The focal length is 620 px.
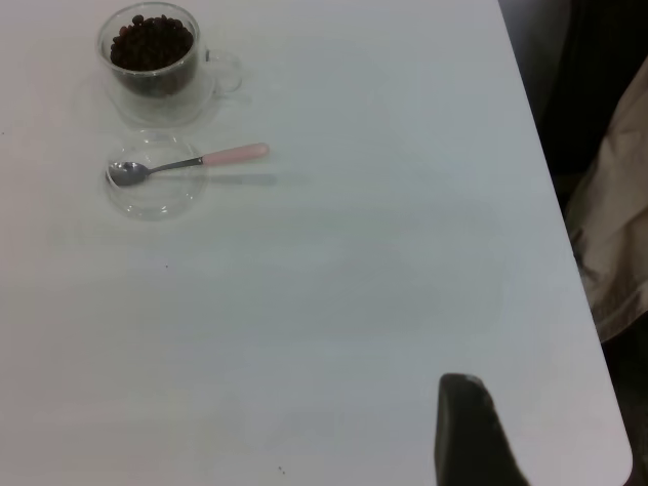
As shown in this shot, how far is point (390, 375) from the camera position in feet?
1.55

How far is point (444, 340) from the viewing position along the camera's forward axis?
0.49 meters

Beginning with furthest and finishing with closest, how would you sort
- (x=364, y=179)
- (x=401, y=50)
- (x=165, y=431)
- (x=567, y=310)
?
(x=401, y=50)
(x=364, y=179)
(x=567, y=310)
(x=165, y=431)

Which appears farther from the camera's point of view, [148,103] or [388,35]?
[388,35]

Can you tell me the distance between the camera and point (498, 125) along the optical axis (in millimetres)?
594

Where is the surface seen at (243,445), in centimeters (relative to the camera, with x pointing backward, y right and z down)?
(-44.6, -5.7, 14.5)

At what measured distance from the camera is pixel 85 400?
0.46m

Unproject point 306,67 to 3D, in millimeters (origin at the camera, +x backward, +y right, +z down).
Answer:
(-623, -18, -175)

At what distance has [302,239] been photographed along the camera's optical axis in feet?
1.74

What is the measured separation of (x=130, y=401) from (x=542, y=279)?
33.8 cm

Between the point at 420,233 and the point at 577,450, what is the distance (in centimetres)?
20.4

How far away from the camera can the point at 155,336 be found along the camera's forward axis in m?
0.48

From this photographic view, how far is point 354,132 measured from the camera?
58.5 centimetres

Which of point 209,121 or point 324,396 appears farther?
point 209,121

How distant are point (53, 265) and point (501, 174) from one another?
39.2cm

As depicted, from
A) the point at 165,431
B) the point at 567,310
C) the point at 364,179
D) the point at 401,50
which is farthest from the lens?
the point at 401,50

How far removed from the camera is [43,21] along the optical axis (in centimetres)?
64.0

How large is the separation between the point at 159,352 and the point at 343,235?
178 millimetres

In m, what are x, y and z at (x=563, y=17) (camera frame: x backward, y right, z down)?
(-0.920, 0.348, -0.327)

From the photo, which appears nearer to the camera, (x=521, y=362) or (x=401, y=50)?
(x=521, y=362)

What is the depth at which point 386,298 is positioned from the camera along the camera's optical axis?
50.5 centimetres

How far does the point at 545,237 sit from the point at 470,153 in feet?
0.34

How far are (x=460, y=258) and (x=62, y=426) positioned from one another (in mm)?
333
